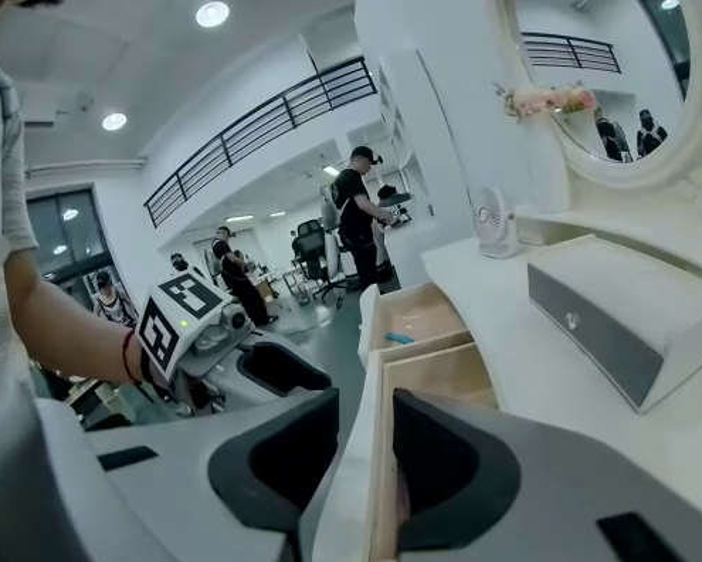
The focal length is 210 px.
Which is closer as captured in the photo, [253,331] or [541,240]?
[253,331]

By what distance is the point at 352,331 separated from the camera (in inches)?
84.08

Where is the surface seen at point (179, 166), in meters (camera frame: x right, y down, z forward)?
(-3.883, -2.575, 3.811)

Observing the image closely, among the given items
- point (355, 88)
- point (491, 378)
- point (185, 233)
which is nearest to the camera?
point (491, 378)

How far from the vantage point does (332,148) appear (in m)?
3.405

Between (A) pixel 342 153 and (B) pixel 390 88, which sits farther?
(A) pixel 342 153

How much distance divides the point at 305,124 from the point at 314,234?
207.8 cm

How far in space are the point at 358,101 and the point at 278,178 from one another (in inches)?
78.92

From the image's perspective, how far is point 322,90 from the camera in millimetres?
2968

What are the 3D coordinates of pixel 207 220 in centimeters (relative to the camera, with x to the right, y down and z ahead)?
(-332.6, -140.3, 440.6)

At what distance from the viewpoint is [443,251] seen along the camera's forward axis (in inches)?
28.36

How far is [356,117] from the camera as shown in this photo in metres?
2.956

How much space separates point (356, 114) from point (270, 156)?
1.660 meters

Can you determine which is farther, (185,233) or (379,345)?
(185,233)

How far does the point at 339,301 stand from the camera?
298.2 cm

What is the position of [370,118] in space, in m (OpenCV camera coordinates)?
(0.288, -2.575, 2.922)

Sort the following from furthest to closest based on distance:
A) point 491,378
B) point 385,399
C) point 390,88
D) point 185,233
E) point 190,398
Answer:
1. point 185,233
2. point 390,88
3. point 385,399
4. point 491,378
5. point 190,398

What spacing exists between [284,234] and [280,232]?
0.403 feet

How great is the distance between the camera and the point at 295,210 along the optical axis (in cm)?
441.8

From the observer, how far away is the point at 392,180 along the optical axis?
4.188m

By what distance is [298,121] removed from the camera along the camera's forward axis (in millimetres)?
3208

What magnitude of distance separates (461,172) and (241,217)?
4788 mm

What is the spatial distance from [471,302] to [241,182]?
446.9 cm
